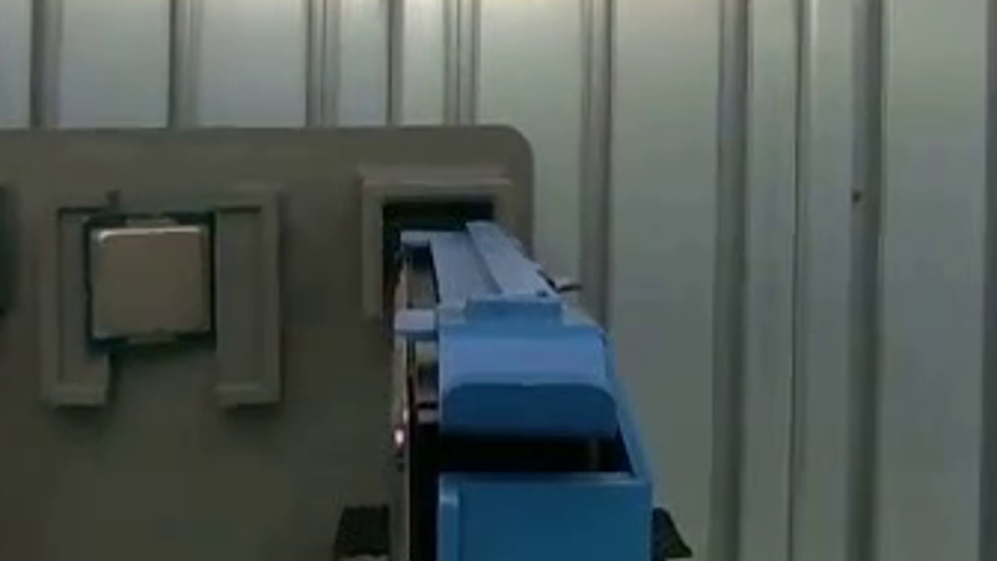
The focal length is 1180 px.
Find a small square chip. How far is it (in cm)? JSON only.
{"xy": [152, 274], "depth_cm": 32.4}
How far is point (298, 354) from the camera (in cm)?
33.1
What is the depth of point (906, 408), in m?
0.343
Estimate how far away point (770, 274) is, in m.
0.344
